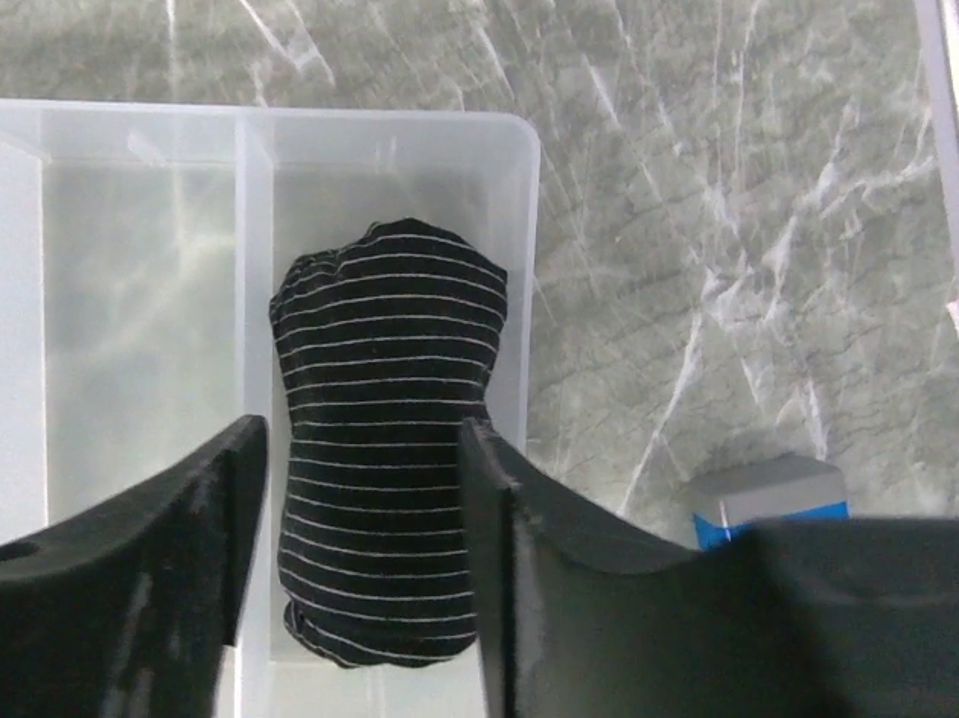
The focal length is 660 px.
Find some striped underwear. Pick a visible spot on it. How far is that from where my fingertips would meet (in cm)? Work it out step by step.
Where the fingertips would meet: pixel (363, 433), depth ≈ 14.9 cm
Striped underwear: pixel (388, 306), depth ≈ 16.7 cm
Ahead = object depth − fingertip depth = 16.7 − 14.9 = 1.8 cm
Right of the fingertips ≈ 0.6 cm
Down from the fingertips ≈ -3.0 cm
Straight-line distance = √(ahead² + right² + down²) = √(1.8² + 0.6² + (-3.0)²) = 3.5 cm
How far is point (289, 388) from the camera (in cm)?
18.0
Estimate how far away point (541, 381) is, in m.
0.223
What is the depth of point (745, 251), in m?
0.222
